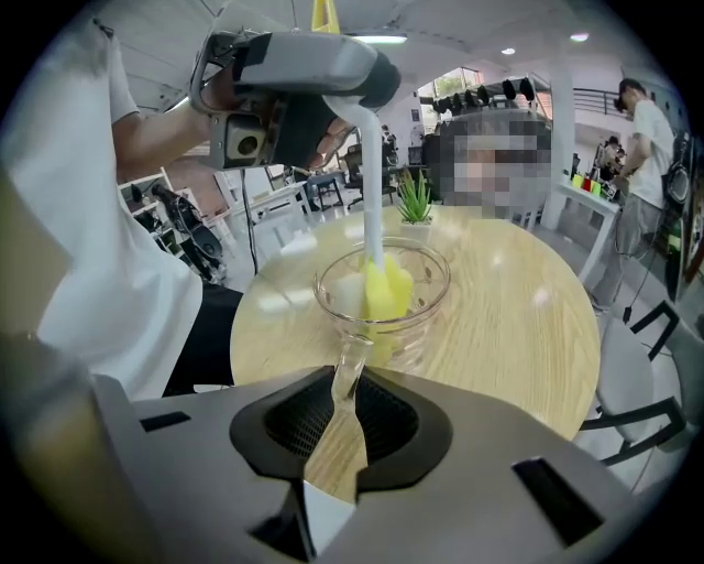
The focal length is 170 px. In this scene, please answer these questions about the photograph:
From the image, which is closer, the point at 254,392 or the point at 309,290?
the point at 254,392

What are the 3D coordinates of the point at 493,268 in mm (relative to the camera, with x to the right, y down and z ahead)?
(210, -23, 200)

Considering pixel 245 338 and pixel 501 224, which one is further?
pixel 501 224

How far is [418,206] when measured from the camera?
23.3 centimetres

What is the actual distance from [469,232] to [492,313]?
8.05 inches

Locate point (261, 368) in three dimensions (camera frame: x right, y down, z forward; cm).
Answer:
(-9.7, 9.2, 15.8)

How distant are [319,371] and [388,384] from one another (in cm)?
4.2

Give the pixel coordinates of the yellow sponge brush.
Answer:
[385, 290]

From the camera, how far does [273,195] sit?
1.213 m

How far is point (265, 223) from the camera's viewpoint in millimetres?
1451

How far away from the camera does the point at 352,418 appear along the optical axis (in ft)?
0.364

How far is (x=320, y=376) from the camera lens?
9.1 centimetres

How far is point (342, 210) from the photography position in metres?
3.102

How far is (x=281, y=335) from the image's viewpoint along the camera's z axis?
18.9cm

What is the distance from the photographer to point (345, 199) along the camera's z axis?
3.402 m

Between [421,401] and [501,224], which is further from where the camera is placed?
[501,224]

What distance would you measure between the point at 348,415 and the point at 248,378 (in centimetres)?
11.5

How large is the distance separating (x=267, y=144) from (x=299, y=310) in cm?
18.8
